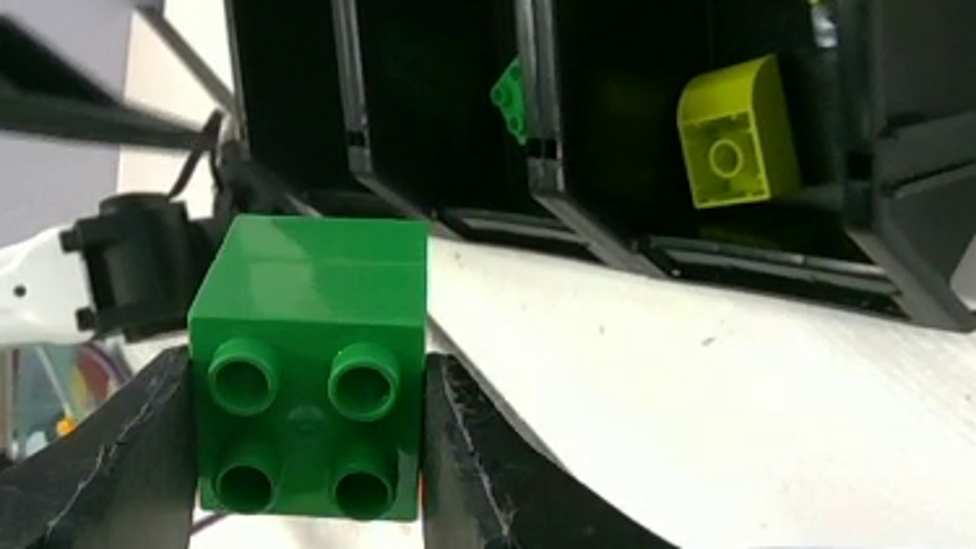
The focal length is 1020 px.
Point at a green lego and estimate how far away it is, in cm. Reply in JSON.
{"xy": [311, 368], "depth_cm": 14.6}
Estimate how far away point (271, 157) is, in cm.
56.2
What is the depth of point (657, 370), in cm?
43.1
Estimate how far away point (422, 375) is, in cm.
13.1
